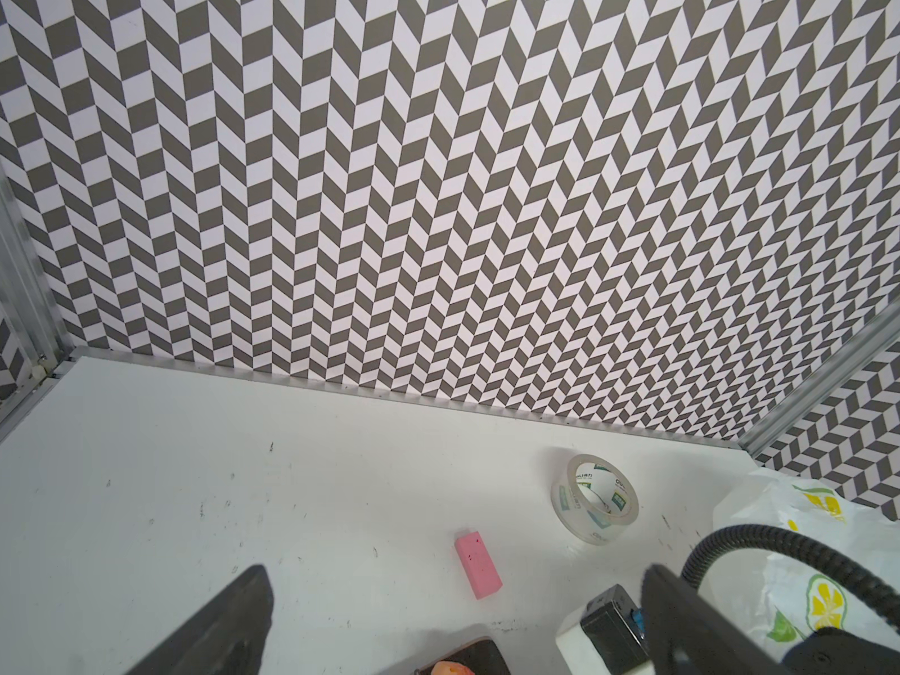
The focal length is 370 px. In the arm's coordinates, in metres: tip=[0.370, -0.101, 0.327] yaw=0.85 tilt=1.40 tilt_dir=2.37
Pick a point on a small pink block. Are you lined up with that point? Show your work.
Small pink block: pixel (472, 552)
Going straight down, the gripper lands: below the image
Gap right in the image ≈ 0.126 m
Gap up in the image ≈ 0.170 m
Image right, in the arm's axes = (cos(yaw), sin(yaw)) = (cos(0.85), sin(0.85)) = (0.660, 0.751)
Image up, in the arm's axes = (-sin(yaw), cos(yaw)) = (-0.751, 0.660)
Move = gap right × image right + gap up × image up = 0.126 × (0.660, 0.751) + 0.170 × (-0.751, 0.660) = (-0.045, 0.207) m
Target = tip + move = (0.370, -0.101) + (-0.045, 0.207) = (0.325, 0.106) m
Length of the move = √((-0.045)² + 0.207²) = 0.212 m
Lined up (within 0.02 m)? 0.212 ≥ 0.02, so no
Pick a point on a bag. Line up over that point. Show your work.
Bag: pixel (780, 601)
Going straight down, the gripper lands: below the image
Gap right in the image ≈ 0.367 m
Gap up in the image ≈ 0.100 m
Image right, in the arm's axes = (cos(yaw), sin(yaw)) = (cos(0.85), sin(0.85)) = (0.660, 0.751)
Image up, in the arm's axes = (-sin(yaw), cos(yaw)) = (-0.751, 0.660)
Move = gap right × image right + gap up × image up = 0.367 × (0.660, 0.751) + 0.100 × (-0.751, 0.660) = (0.167, 0.342) m
Target = tip + move = (0.370, -0.101) + (0.167, 0.342) = (0.537, 0.241) m
Length of the move = √(0.167² + 0.342²) = 0.381 m
Lined up to begin with (within 0.02 m)? 0.381 ≥ 0.02, so no
